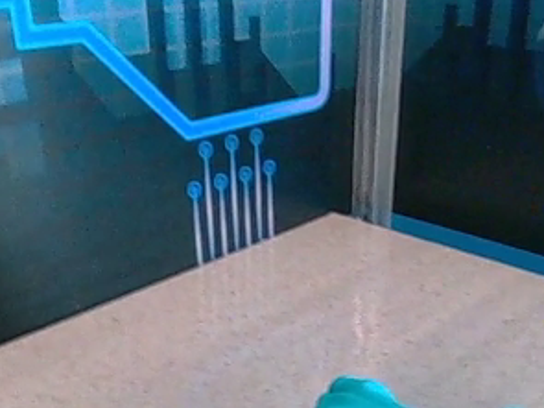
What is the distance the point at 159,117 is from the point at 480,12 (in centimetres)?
37.1

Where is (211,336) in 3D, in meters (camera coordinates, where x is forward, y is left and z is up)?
(0.635, 0.055, -0.120)

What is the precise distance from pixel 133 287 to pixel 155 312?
56mm

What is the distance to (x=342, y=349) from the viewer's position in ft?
2.007

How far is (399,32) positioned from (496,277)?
0.320 m

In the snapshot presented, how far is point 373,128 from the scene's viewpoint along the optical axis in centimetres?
91.4

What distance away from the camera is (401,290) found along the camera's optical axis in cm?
72.1

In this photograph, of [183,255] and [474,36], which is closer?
[183,255]

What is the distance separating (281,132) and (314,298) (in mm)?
217

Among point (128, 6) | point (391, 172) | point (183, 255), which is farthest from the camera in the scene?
point (391, 172)

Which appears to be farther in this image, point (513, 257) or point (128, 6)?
point (513, 257)

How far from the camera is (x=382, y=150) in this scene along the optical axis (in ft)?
3.029

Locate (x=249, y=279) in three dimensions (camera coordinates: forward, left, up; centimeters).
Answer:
(74.9, 2.3, -8.0)

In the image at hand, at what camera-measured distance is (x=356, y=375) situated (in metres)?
0.573

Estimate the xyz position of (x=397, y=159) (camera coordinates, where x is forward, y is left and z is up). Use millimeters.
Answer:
(934, -160, 54)

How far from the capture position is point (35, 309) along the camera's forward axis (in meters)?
0.645

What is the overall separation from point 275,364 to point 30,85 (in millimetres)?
308

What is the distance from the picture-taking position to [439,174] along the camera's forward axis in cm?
89.5

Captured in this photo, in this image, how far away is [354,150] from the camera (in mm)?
933

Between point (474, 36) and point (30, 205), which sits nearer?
point (30, 205)

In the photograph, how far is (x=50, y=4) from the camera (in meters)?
0.606

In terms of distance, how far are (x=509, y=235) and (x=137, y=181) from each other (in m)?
0.437

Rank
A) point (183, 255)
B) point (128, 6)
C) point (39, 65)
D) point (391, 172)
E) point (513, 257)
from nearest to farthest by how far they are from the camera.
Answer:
point (39, 65), point (128, 6), point (183, 255), point (513, 257), point (391, 172)
